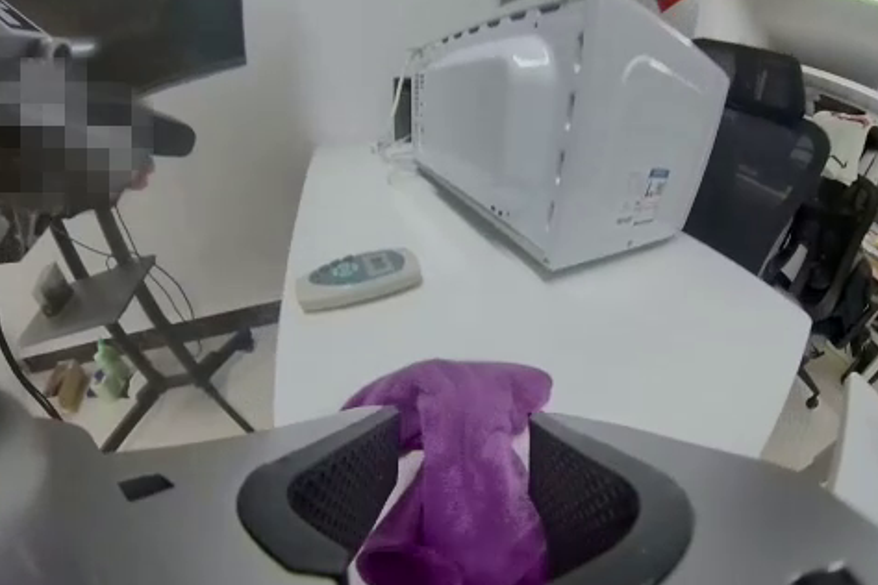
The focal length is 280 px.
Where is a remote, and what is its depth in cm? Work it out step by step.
Location: (363, 276)
Edge pixels: (296, 293), (417, 263)
Span in pixels = sqrt((417 - 296)**2 + (293 - 263)**2) = 125 px
Physical span ~ 11.2 cm
Depth = focal length * physical span / span in pixels = 280 * 11.2 / 125 = 25.1 cm
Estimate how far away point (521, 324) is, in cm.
23.3
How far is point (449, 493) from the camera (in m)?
0.111
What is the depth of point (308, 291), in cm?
22.3
